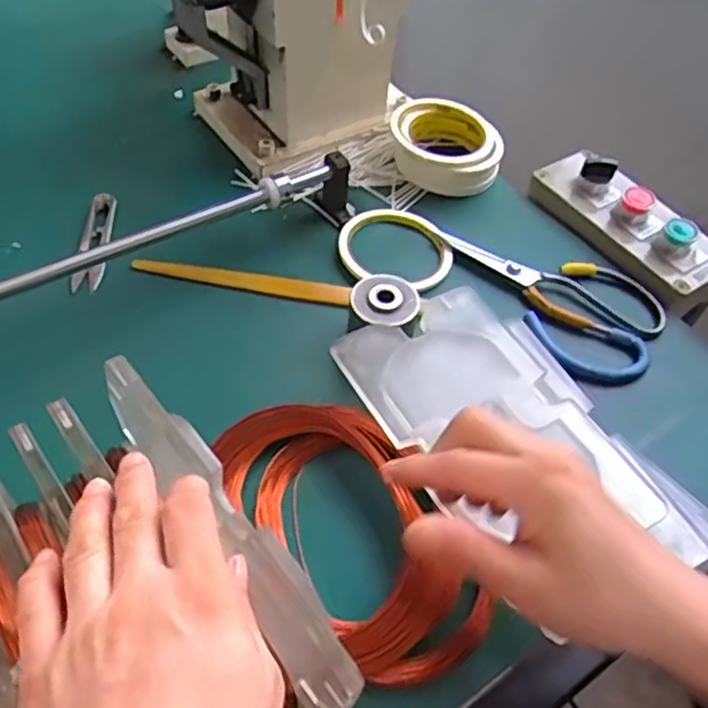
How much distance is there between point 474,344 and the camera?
44.7 centimetres

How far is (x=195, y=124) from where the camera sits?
647 millimetres

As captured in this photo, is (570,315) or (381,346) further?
(570,315)

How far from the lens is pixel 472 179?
590 mm

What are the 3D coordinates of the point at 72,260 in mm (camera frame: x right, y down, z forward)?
(-216, -72, 519)

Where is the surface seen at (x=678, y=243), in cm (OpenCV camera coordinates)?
(26.6, -9.0, 55.4)

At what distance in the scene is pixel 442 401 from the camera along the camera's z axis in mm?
423

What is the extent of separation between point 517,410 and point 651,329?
0.585 feet

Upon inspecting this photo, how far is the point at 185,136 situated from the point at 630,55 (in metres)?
0.801

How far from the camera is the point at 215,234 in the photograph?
554 millimetres

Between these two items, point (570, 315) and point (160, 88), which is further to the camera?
point (160, 88)

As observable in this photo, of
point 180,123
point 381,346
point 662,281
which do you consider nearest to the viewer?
point 381,346

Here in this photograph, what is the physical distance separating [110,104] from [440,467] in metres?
0.553

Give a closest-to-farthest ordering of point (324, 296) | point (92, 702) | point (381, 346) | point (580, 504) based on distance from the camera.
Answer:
1. point (92, 702)
2. point (580, 504)
3. point (381, 346)
4. point (324, 296)

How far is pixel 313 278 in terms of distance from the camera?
53.3cm

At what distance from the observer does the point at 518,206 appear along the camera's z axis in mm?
625

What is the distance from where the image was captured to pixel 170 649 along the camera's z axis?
0.677 feet

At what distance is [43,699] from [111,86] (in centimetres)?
62.5

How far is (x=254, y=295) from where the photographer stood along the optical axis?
0.516 m

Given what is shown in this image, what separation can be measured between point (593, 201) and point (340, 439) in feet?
1.117

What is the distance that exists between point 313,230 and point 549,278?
19.8 cm

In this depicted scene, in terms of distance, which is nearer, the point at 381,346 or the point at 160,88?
the point at 381,346

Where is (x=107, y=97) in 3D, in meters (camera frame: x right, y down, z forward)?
(-0.246, -0.256, 0.675)
